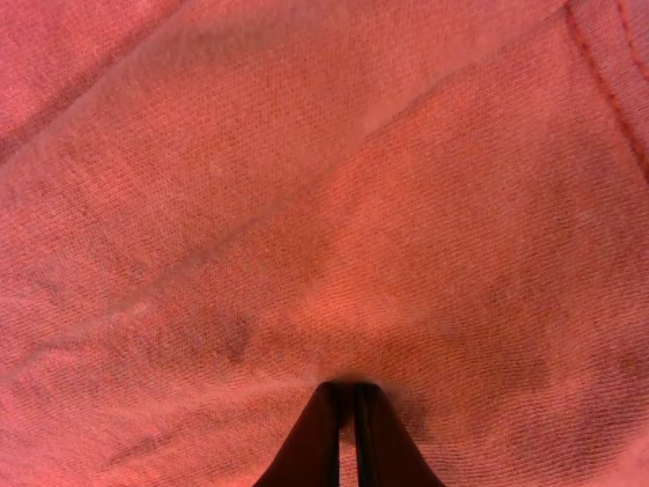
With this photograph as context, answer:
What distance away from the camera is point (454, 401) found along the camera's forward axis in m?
0.091

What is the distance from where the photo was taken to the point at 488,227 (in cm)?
8.5

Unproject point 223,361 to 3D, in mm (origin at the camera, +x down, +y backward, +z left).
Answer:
(25, -95, 21)

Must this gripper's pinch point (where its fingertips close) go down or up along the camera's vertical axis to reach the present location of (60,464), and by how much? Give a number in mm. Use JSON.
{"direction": "down", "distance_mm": 19}

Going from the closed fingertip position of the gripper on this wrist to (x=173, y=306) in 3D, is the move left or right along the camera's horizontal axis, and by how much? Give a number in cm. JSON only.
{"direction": "left", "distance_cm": 3.9}

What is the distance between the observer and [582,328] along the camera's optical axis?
3.34 inches

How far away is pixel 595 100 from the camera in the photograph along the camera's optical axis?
0.257 ft

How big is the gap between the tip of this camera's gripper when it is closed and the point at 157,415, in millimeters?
45

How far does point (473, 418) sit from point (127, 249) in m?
0.082

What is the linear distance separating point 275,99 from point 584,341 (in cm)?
7.8

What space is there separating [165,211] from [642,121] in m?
0.095

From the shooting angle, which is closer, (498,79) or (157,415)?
(498,79)

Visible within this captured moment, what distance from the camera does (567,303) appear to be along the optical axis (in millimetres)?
85

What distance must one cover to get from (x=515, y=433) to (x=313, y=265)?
0.181ft

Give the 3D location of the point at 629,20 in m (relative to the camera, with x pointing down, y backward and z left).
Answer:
(-0.040, -0.074, -0.055)

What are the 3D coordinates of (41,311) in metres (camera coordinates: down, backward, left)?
(0.015, -0.100, 0.062)

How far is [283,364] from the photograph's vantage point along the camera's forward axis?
94 mm

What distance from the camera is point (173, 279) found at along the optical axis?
9.6 centimetres

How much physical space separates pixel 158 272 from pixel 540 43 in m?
0.089

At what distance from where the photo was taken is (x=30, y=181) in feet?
0.311

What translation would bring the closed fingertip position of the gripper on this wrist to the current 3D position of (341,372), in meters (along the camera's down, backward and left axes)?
(-0.007, 0.000, 0.003)

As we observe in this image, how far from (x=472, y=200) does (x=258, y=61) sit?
49mm

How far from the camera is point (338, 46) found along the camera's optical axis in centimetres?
8.1

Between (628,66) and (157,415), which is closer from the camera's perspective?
(628,66)
